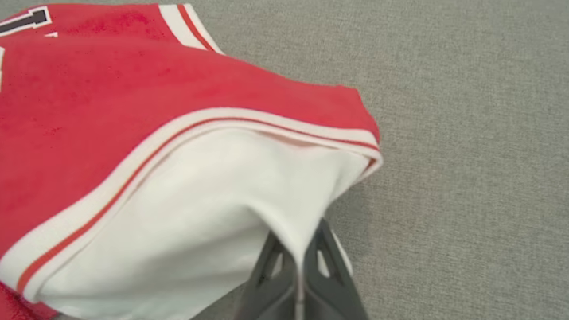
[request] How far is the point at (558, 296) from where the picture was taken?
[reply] Roughly 181 millimetres.
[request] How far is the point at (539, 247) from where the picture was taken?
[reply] Roughly 193 millimetres.
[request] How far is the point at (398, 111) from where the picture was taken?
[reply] Roughly 234 millimetres.
